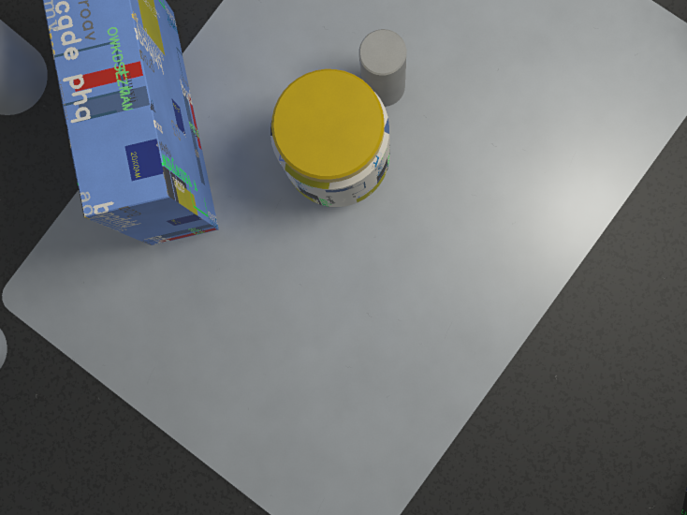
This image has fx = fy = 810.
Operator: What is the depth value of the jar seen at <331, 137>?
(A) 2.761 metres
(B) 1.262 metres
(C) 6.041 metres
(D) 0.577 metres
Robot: (D) 0.577 metres
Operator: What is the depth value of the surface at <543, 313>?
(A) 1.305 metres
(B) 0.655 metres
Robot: (B) 0.655 metres
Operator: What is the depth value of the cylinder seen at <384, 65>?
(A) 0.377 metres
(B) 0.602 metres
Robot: (B) 0.602 metres
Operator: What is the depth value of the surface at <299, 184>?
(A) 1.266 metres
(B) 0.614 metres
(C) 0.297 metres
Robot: (B) 0.614 metres
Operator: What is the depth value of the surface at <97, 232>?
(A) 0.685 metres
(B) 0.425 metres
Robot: (A) 0.685 metres
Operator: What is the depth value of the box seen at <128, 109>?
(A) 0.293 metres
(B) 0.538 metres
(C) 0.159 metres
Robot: (B) 0.538 metres
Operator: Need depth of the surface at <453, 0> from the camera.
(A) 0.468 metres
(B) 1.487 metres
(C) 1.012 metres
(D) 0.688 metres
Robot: (D) 0.688 metres
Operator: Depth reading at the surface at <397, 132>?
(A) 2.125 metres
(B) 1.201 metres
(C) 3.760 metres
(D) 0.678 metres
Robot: (D) 0.678 metres
